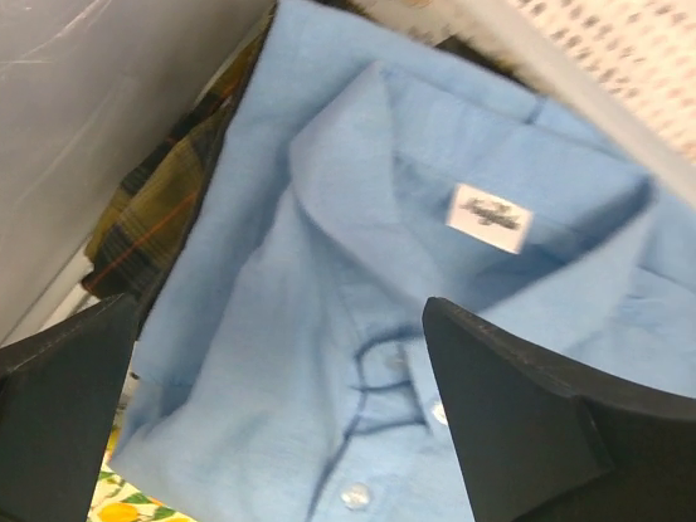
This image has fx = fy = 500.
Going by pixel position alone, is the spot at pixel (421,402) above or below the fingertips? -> below
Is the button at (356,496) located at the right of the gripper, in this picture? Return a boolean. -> true
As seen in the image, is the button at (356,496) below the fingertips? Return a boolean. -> true
